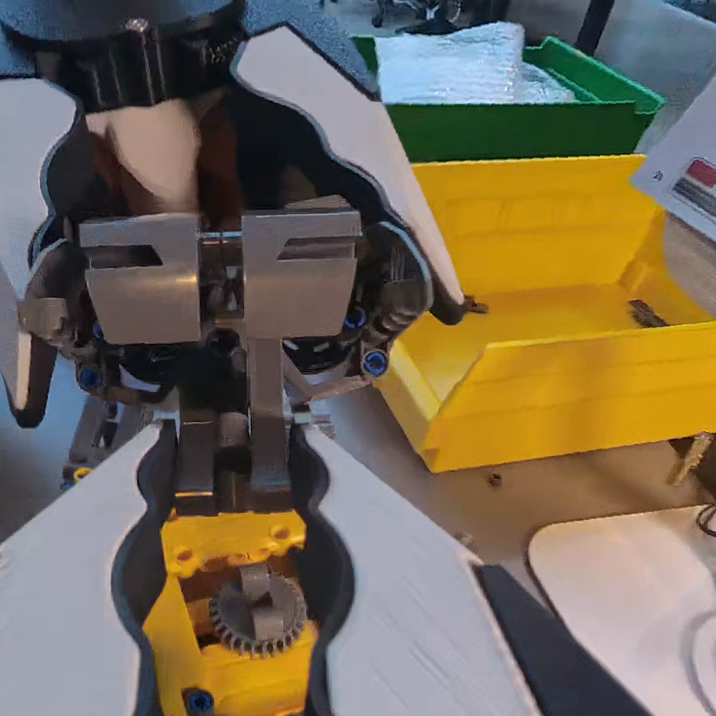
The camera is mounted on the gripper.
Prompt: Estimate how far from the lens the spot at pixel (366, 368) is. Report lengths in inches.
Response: About 6.3 in.

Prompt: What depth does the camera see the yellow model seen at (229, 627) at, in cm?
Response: About 17.0 cm.

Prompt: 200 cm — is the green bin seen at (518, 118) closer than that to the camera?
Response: Yes.

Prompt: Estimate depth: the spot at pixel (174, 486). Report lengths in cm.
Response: About 12.7 cm.

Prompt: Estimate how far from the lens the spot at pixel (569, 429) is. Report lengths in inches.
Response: About 16.5 in.

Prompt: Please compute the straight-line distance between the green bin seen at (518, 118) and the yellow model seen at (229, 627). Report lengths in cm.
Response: About 58.7 cm.

